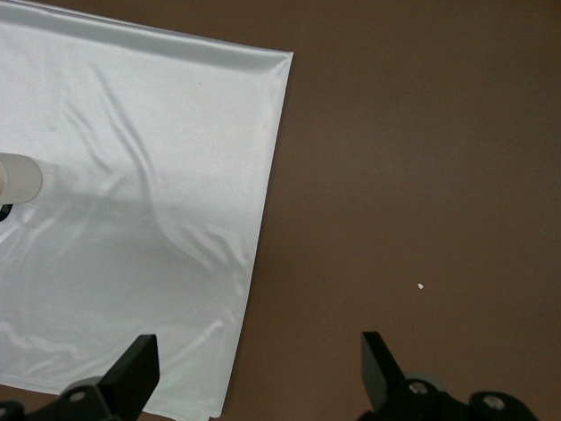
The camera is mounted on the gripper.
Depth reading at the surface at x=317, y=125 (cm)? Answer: 59.1
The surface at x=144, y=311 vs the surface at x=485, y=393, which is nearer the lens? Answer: surface at x=485, y=393
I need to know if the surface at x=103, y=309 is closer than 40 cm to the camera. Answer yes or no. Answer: no
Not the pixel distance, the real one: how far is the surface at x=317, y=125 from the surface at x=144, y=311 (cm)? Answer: 46.3
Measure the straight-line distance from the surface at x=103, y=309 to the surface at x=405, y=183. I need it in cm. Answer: 59.5
